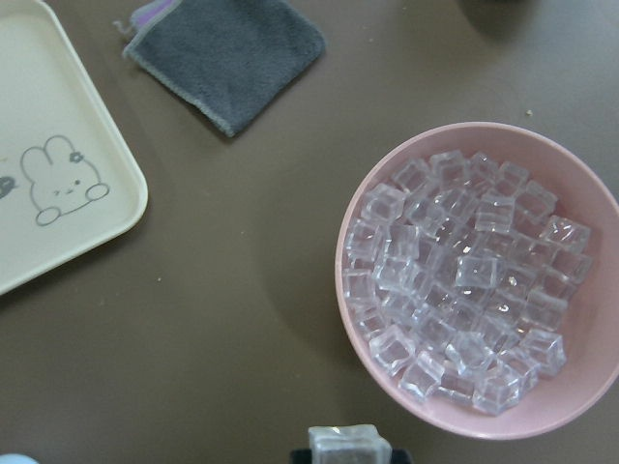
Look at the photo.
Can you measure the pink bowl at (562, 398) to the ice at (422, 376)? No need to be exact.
It comes to 0.09 metres.

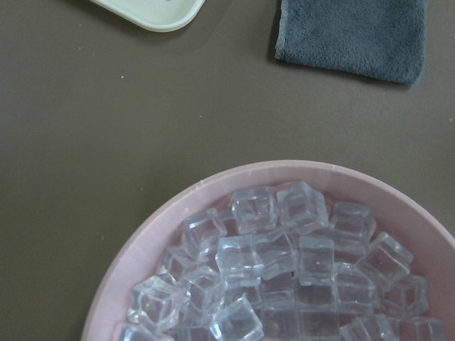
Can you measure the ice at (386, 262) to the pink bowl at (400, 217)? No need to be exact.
It comes to 0.03 metres.

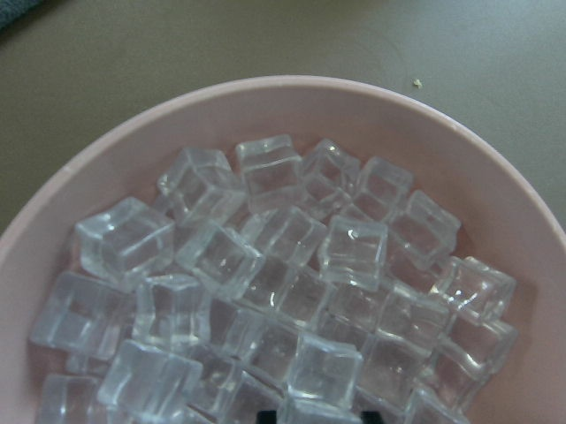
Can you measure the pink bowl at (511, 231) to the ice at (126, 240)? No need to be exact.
It comes to 0.14 metres.

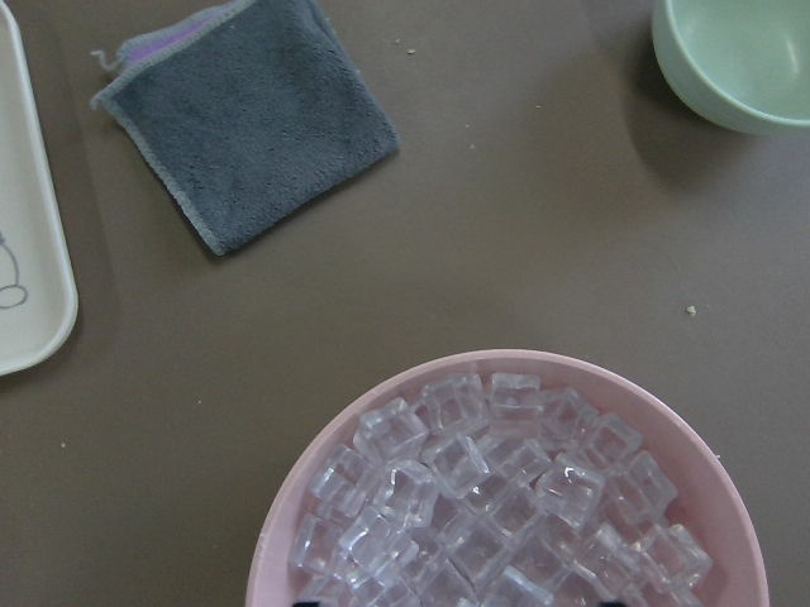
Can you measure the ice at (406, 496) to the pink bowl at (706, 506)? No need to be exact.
It comes to 0.13 metres.

